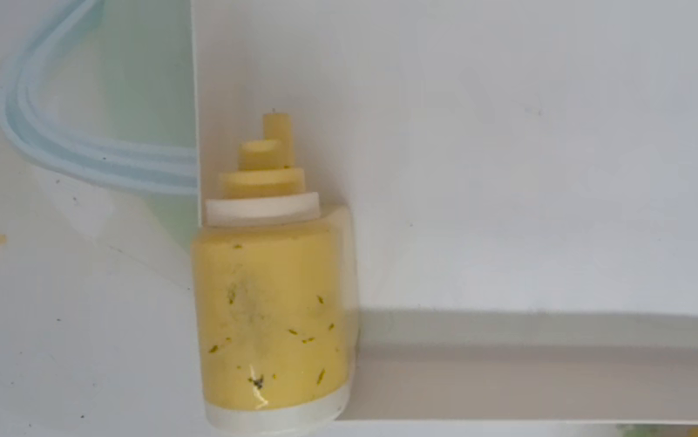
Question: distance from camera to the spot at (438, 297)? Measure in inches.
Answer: 10.1

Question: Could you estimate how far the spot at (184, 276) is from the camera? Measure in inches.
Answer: 10.4

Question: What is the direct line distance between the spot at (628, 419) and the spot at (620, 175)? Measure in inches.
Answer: 3.8

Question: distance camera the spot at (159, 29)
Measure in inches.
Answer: 10.0

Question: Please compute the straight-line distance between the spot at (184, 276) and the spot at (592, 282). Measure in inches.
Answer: 7.1

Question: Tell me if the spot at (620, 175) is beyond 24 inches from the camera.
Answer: No.

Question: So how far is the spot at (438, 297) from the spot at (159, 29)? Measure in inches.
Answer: 6.2

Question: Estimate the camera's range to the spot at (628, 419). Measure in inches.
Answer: 8.5

